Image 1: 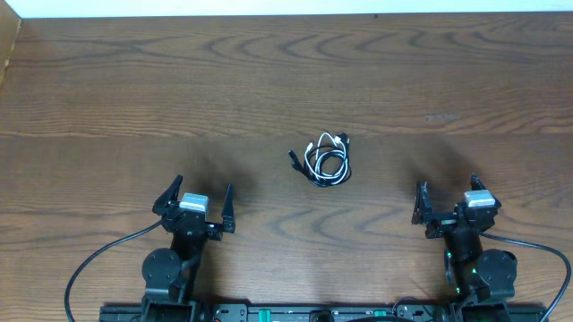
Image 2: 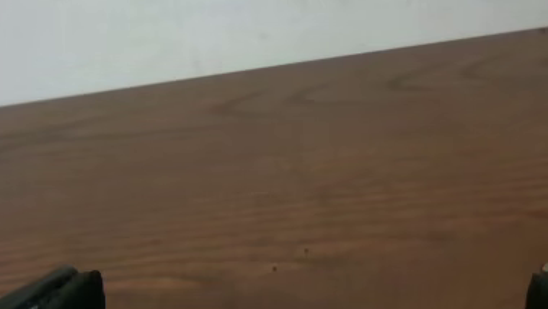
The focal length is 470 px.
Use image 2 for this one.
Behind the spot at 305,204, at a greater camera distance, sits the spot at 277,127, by 10.3 centimetres.
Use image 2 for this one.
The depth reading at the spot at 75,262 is 36.1 centimetres.
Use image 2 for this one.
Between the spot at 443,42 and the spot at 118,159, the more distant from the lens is the spot at 443,42.
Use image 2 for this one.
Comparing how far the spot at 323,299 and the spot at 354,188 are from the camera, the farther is the spot at 354,188.
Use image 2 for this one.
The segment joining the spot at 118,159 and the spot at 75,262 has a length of 13.2 centimetres.
